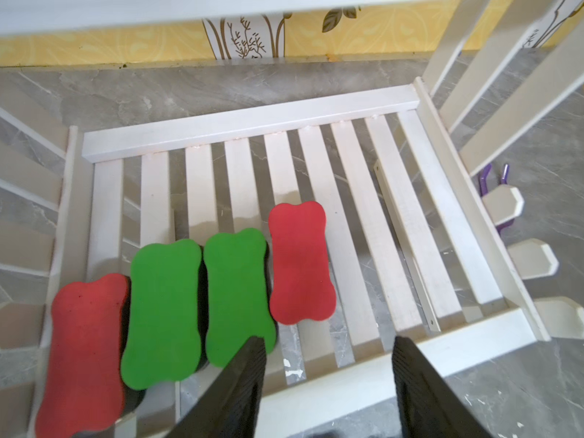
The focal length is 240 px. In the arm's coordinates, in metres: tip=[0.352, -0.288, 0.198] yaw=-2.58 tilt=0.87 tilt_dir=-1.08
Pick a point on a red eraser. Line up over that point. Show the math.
Red eraser: at (302, 298)
Going straight down, the gripper lands at: (315, 339)
Gap right in the image ≈ -0.010 m
Gap up in the image ≈ 0.022 m
Image right, in the arm's axes = (cos(yaw), sin(yaw)) = (cos(-2.58), sin(-2.58)) = (-0.846, -0.533)
Image up, in the arm's axes = (-sin(yaw), cos(yaw)) = (0.533, -0.846)
Move = gap right × image right + gap up × image up = -0.010 × (-0.846, -0.533) + 0.022 × (0.533, -0.846) = (0.020, -0.013) m
Target = tip + move = (0.352, -0.288) + (0.020, -0.013) = (0.372, -0.301) m
Distance to move = √(0.020² + (-0.013)²) = 0.024 m
Lined up before the move (within 0.02 m)? 0.024 ≥ 0.02, so no
